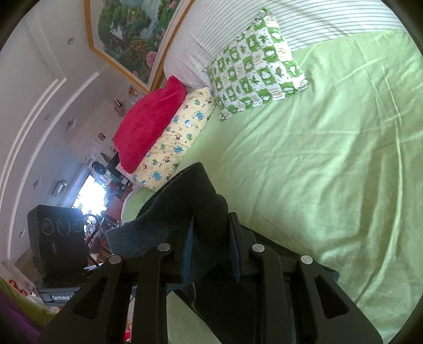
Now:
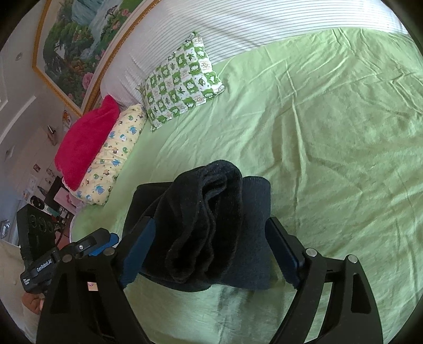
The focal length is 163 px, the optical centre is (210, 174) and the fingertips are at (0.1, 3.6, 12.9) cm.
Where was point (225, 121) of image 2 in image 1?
[308, 134]
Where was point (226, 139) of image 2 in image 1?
[307, 165]
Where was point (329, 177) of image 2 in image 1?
out of view
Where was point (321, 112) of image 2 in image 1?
out of view
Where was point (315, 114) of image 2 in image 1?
[422, 174]
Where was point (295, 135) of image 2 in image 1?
[394, 199]
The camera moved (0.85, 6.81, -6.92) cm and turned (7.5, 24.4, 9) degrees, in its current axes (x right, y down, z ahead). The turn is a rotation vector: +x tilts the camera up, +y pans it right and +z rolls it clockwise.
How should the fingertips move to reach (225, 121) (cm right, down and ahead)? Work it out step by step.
In image 1: (308, 134)
Lens distortion: too large to triangulate
Estimated depth ~ 34.4 cm
Right of the camera ~ 3.4 cm
Down from the camera ~ -11.5 cm
From the fingertips = (right, down, depth) - fingertips = (3.4, -11.5, 34.4) - (0.1, 3.6, 12.9) = (3.3, -15.1, 21.5) cm
Between the fingers? no
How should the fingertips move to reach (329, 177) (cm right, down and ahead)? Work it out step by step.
In image 1: out of view, so can't triangulate
Estimated depth ~ 13.8 cm
Right of the camera ~ 12.5 cm
Down from the camera ~ 0.3 cm
From the fingertips = (right, down, depth) - fingertips = (12.5, 0.3, 13.8) - (0.1, 3.6, 12.9) = (12.4, -3.3, 0.9) cm
Between the fingers? no
